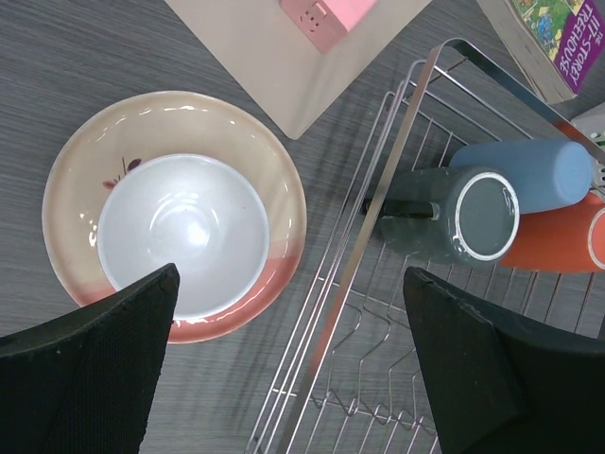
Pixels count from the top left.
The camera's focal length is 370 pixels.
Reading the photo right to left like a line of Arabic text, do you come to the grey mug after or before the photo's centre? before
To approach the grey mug from its side facing away from the gripper, should you come in from the left or right, in the camera's view? right
